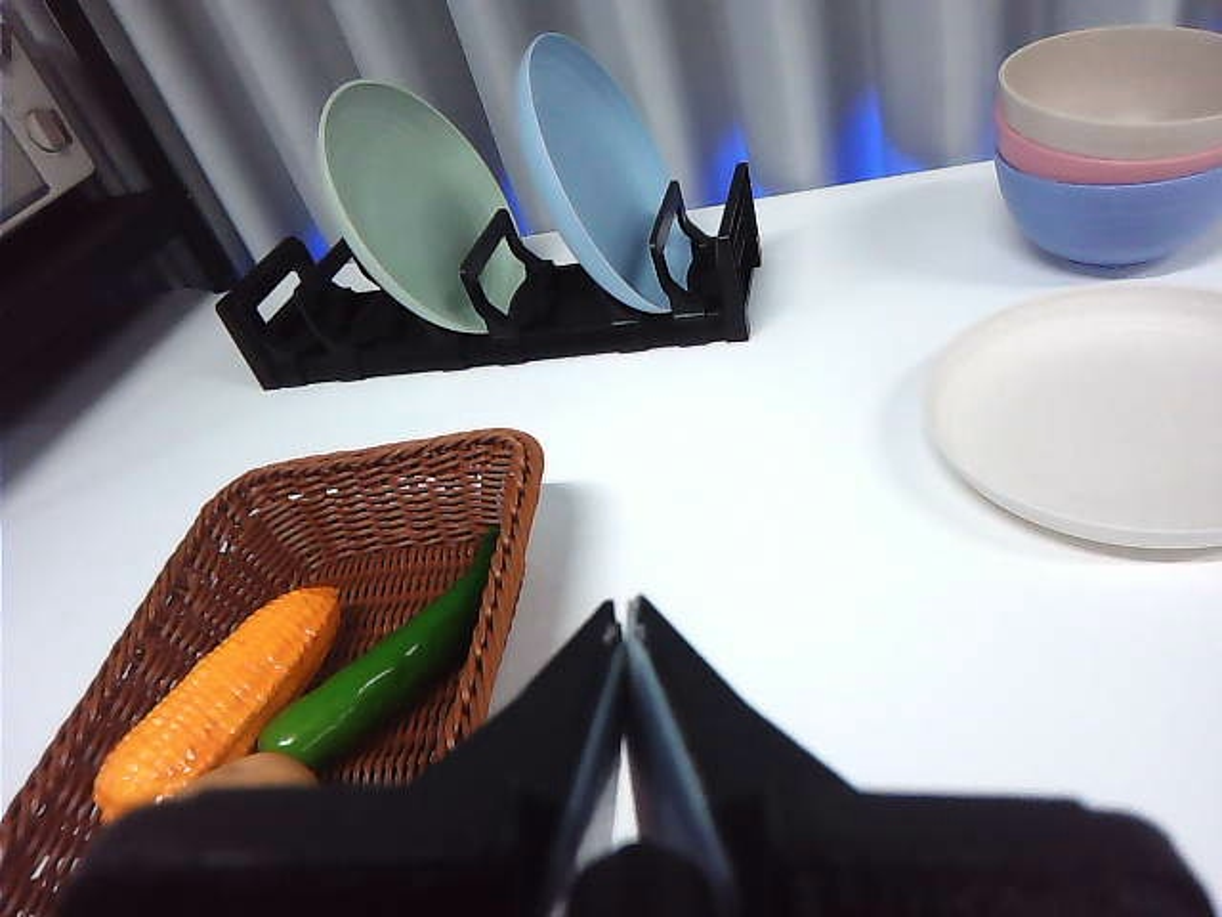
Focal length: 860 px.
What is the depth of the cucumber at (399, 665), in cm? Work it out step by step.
Real size ~ 2.9 cm
Endpoints: (380, 643), (423, 692)
Apparent size = sqrt((423 - 380)**2 + (692 - 643)**2) = 65 px
Distance = focal length * real size / apparent size = 860 * 2.9 / 65 = 38.4 cm
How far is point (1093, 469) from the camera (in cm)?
42.7
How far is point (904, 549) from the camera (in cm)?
42.4
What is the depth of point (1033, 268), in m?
0.58
